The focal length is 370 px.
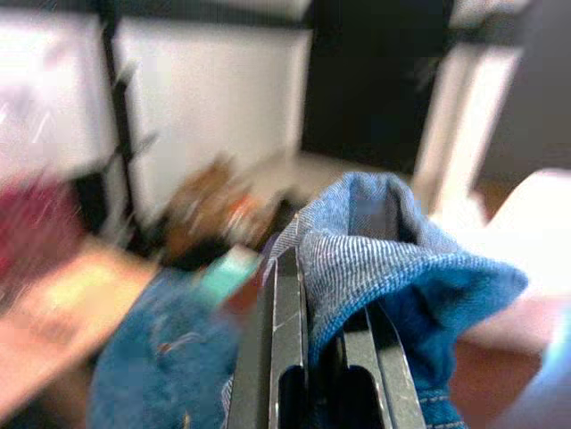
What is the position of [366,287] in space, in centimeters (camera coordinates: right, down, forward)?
(1.6, 1.5, 7.3)

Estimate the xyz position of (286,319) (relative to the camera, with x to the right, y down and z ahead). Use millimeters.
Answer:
(0, 21, 73)

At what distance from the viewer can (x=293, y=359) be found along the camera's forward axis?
0.07 metres

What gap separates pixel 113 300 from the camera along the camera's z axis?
57.8cm

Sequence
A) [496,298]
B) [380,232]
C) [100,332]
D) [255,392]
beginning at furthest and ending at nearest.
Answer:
[100,332] → [380,232] → [496,298] → [255,392]

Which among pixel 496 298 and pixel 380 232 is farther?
pixel 380 232

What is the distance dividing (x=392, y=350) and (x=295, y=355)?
19 mm

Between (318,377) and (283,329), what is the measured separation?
13mm

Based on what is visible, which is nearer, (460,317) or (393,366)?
(393,366)

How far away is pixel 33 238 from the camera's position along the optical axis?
0.55 meters

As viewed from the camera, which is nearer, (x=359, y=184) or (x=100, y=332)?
(x=359, y=184)

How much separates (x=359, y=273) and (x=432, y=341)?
38 mm

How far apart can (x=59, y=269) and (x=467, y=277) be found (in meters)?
0.67

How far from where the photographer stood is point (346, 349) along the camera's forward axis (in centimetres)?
6.8

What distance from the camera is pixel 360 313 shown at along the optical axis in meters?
0.07

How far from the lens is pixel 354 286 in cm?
7.4

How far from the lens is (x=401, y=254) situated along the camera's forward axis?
0.251 ft

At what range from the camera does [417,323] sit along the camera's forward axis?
0.318ft

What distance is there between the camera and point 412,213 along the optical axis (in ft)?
0.42

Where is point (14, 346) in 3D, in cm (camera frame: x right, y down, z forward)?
(-35.8, 17.5, 47.5)

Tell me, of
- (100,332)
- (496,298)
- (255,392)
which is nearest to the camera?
(255,392)

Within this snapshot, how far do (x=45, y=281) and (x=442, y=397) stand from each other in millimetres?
656
